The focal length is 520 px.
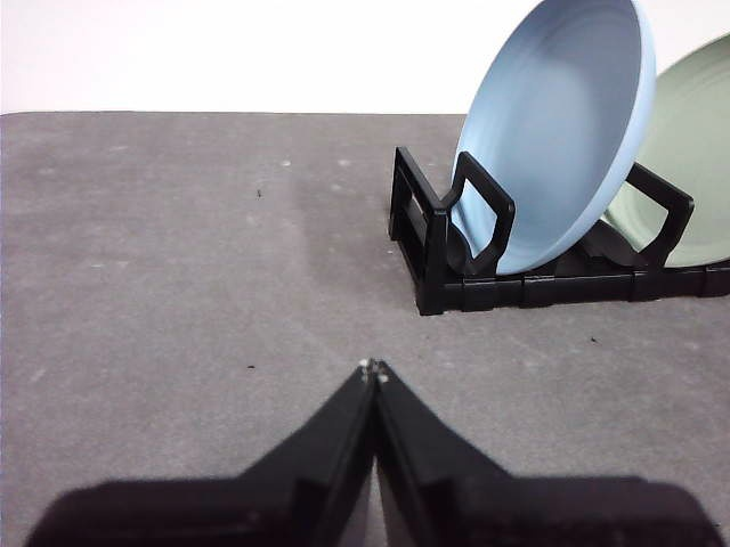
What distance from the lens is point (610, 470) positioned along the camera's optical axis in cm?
25.1

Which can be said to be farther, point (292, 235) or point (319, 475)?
point (292, 235)

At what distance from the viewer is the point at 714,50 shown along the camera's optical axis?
1.372ft

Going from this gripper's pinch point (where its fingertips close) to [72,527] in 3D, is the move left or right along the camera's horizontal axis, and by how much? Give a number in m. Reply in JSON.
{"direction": "left", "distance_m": 0.030}

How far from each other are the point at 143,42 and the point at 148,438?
587 millimetres

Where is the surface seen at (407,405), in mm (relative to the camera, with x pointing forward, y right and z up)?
(103, 7, -26)

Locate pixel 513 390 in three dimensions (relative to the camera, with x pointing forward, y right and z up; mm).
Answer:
(293, 79, -66)

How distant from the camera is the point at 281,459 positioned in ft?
0.274

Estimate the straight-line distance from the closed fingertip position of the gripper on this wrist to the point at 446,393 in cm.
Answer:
16.6

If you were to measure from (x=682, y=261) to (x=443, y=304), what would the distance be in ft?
0.575

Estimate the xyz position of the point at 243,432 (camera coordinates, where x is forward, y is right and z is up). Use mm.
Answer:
(259, -65, -79)

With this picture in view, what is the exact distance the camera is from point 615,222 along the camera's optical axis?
17.10 inches

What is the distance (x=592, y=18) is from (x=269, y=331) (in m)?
0.290

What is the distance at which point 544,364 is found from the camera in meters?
0.313

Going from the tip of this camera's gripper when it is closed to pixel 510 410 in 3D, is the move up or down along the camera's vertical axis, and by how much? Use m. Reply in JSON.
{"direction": "down", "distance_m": 0.047}

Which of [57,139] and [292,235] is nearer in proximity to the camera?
[292,235]

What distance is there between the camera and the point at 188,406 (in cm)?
27.2

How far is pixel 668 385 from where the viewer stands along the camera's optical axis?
301 millimetres

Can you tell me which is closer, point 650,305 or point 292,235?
point 650,305

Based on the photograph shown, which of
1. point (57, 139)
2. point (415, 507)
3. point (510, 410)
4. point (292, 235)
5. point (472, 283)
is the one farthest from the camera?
point (57, 139)

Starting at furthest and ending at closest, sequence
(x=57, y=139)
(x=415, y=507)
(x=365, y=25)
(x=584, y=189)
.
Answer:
(x=365, y=25) → (x=57, y=139) → (x=584, y=189) → (x=415, y=507)

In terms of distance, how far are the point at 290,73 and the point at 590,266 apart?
506 mm

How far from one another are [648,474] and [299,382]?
18.2 centimetres

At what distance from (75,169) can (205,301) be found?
0.956 ft

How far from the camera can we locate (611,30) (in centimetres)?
31.7

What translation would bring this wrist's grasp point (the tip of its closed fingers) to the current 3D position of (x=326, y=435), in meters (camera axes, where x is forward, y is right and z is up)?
(-0.042, -0.008, -0.002)

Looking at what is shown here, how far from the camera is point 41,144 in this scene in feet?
1.934
